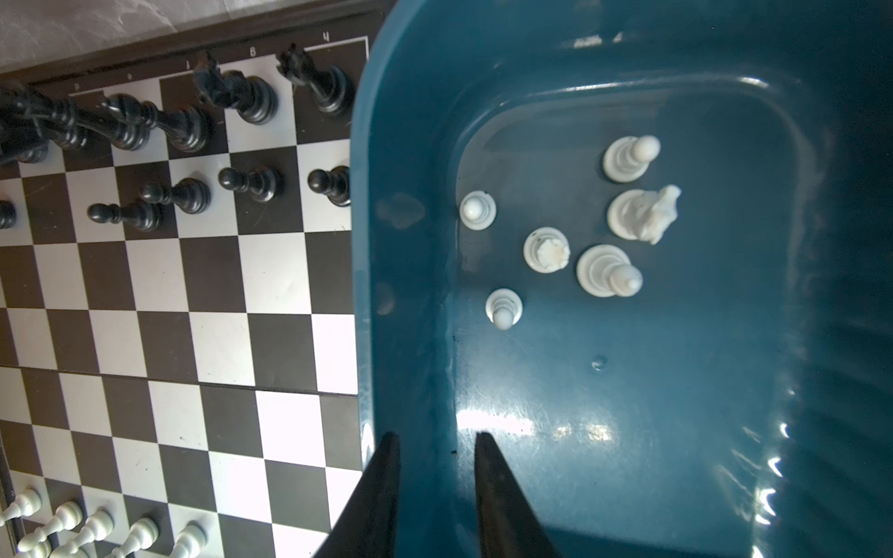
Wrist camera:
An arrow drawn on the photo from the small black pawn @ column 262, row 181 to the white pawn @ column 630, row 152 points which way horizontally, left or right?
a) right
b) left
a

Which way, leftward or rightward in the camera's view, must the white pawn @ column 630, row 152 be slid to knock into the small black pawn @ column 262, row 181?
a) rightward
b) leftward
b

